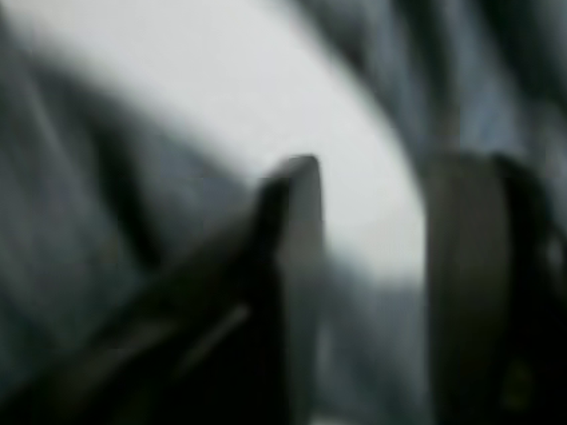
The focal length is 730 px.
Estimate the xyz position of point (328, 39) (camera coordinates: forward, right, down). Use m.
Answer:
(0.173, 0.011, -0.041)

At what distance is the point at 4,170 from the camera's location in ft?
0.434

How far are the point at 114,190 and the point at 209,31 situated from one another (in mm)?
38

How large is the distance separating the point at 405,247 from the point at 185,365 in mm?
149

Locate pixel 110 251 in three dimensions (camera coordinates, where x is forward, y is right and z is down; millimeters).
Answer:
(152, -34, 8)

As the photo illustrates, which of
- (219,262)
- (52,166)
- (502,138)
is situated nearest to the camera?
(219,262)

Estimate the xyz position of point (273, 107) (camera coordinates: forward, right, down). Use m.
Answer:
(0.171, -0.002, -0.024)

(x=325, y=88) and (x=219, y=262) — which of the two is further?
(x=325, y=88)

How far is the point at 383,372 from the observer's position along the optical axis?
0.237 metres

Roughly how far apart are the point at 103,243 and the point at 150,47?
3.9 cm

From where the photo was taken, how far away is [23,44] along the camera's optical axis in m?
0.131

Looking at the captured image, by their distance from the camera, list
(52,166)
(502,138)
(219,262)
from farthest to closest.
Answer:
(502,138) → (52,166) → (219,262)

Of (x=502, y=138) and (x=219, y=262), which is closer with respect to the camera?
(x=219, y=262)

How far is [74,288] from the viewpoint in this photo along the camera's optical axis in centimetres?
14.7

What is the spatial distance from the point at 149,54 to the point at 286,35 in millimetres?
34

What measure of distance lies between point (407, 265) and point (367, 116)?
54mm

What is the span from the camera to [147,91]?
0.490 feet

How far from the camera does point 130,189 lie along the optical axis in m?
0.152

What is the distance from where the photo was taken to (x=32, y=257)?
14.0 cm

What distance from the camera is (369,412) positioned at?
241 millimetres

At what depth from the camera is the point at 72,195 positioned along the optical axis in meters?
0.142

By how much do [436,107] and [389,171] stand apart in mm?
23
